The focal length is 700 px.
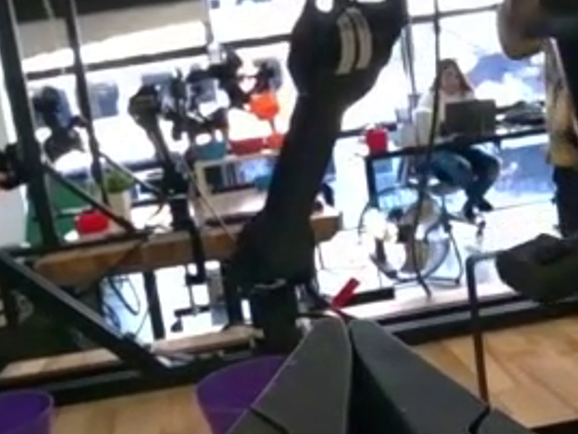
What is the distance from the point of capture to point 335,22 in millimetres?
562

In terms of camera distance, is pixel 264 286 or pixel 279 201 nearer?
pixel 279 201

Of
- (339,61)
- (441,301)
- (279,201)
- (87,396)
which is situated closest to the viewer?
(339,61)

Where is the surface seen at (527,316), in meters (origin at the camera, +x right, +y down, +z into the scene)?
(0.273, 0.114, 0.799)

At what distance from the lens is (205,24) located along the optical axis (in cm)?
447.5

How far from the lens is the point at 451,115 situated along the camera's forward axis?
4529mm

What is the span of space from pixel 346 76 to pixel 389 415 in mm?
534

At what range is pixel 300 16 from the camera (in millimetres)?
576

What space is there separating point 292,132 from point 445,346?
295mm

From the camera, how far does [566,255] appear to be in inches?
15.00

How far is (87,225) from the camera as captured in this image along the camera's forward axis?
2177 mm

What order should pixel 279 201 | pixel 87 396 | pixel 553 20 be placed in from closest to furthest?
1. pixel 553 20
2. pixel 279 201
3. pixel 87 396

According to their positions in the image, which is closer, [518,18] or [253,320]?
[518,18]

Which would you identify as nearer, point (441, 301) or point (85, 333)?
point (85, 333)

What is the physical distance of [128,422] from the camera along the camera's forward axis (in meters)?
0.687

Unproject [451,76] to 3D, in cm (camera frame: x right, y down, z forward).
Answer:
(104.3, -89.6, 451.2)

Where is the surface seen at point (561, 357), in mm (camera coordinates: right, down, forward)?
(269, 138, 685)

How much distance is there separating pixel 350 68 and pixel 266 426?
54.2cm

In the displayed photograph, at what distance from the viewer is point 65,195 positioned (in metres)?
2.239

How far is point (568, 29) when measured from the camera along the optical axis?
1.205 feet

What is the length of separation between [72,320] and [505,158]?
13.595 feet

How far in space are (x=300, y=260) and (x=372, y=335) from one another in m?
0.648

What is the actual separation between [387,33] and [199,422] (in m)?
0.391
